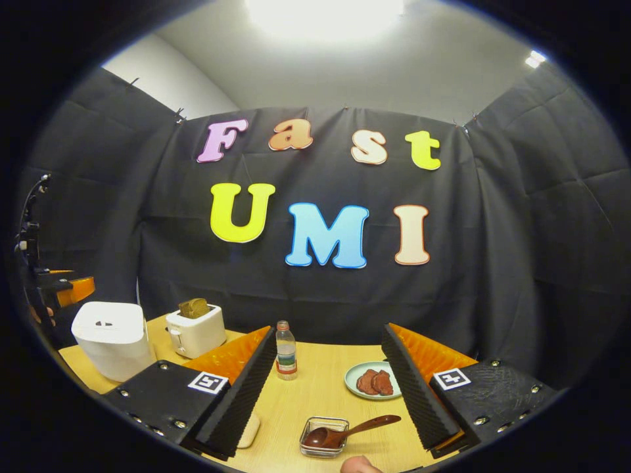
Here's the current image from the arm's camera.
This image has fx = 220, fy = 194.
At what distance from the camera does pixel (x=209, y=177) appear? 97.3 cm
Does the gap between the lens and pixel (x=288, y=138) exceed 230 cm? No
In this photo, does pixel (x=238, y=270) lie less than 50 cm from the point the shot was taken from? No
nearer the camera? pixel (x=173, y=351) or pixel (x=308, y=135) Pixel (x=173, y=351)
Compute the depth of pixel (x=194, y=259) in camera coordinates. 94.4 cm
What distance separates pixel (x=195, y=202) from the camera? 96.4 cm
